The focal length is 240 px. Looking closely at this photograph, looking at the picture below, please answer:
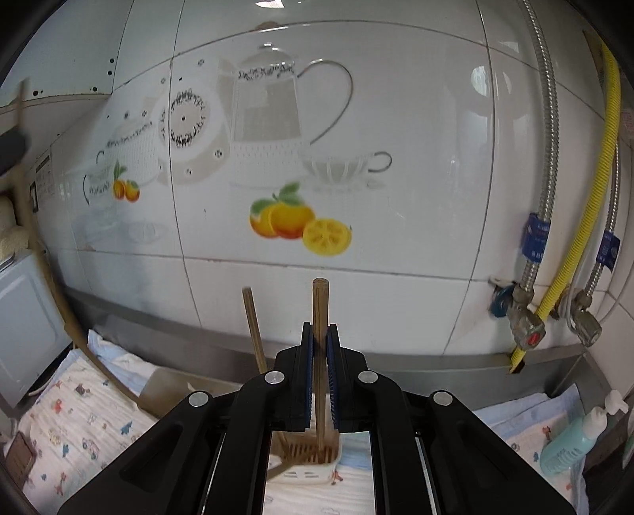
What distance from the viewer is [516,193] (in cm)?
17.2

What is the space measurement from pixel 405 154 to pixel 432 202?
49 millimetres

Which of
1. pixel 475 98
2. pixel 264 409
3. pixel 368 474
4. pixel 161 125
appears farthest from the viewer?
pixel 368 474

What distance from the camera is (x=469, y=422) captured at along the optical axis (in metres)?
0.050

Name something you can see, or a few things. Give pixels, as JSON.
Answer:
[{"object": "printed cloth", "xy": [79, 420]}]

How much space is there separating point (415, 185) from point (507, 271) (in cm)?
14.5

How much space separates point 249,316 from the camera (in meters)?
0.183

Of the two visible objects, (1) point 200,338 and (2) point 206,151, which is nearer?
(2) point 206,151

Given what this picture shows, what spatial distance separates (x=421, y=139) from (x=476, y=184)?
0.066 metres

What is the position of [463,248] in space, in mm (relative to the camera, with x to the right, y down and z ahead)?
(144, -21, 209)

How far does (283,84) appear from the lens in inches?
6.69

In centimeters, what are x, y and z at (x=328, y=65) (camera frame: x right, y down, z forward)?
(1.0, -17.7, 15.7)

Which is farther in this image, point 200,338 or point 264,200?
point 200,338

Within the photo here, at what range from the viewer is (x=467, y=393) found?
0.263 m

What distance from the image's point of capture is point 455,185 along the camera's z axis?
18.5 centimetres

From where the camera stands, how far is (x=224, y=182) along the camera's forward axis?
220 millimetres

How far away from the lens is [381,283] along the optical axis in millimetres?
241

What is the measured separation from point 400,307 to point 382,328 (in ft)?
0.114
